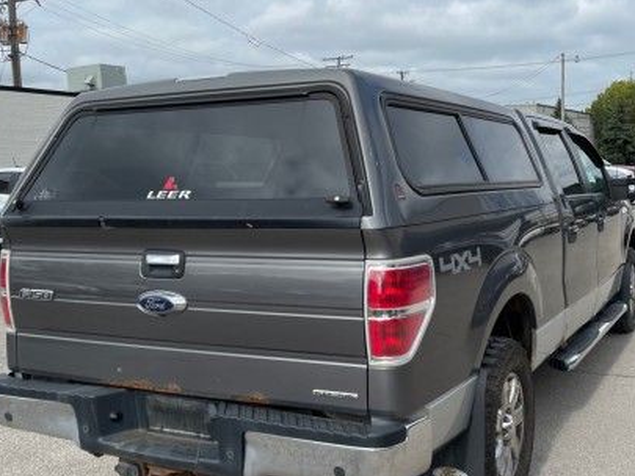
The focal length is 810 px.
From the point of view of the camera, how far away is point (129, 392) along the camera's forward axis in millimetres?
3427

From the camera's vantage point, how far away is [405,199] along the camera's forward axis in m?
2.99

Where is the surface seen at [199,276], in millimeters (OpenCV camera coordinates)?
(-446, 146, 3123)

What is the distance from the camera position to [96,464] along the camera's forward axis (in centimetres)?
446

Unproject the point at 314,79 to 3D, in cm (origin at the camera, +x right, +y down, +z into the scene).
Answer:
(-1, -61, 317)

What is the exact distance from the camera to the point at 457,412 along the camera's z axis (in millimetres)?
3205

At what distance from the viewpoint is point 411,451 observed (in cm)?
288

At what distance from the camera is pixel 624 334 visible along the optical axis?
283 inches

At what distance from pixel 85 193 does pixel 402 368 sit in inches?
64.0

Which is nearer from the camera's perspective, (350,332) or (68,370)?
(350,332)

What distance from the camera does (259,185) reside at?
3.20 metres

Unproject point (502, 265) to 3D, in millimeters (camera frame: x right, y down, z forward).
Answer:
(839, 124, 3656)

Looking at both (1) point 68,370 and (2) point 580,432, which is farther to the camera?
(2) point 580,432

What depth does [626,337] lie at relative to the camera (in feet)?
23.3

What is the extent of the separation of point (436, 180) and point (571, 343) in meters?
2.29

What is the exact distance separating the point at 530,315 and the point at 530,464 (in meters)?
0.75

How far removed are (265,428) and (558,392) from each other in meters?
3.14

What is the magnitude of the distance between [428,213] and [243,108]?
886 mm

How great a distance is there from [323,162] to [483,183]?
1122 millimetres

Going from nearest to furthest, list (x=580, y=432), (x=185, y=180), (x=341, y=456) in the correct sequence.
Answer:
(x=341, y=456), (x=185, y=180), (x=580, y=432)

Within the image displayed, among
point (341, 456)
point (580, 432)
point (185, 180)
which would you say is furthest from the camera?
point (580, 432)

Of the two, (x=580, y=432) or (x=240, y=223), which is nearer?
(x=240, y=223)

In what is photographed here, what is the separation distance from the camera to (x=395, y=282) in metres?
2.82
